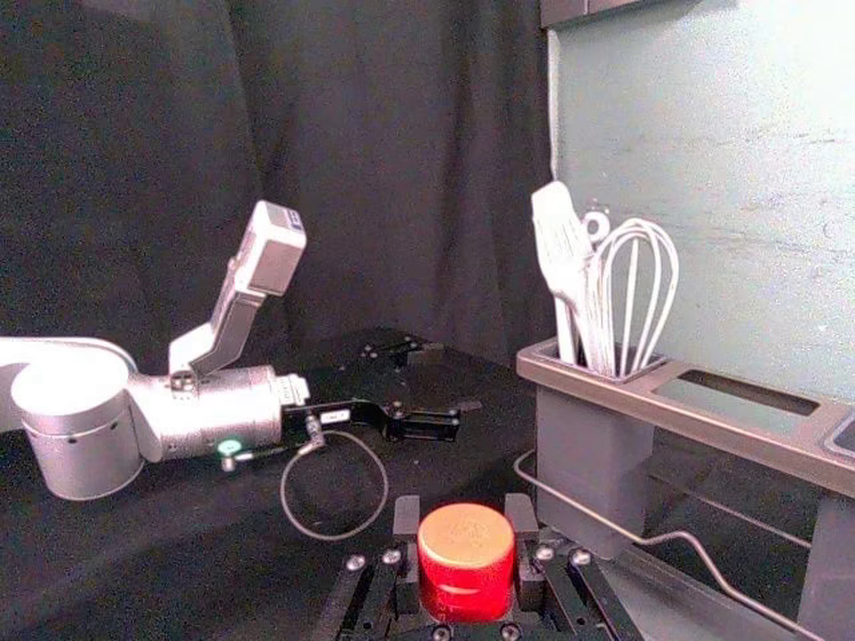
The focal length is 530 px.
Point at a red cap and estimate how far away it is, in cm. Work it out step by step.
Position in the image: (466, 558)
Opposite edges: (418, 562), (515, 562)
Size in pixels = 515 − 418 = 97 px
True size ≈ 2.5 cm
Depth = focal length × true size / size in pixels = 530 × 2.5 / 97 = 13.7 cm
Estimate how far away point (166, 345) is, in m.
0.742
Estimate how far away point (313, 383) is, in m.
0.400
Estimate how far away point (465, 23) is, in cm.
81.6
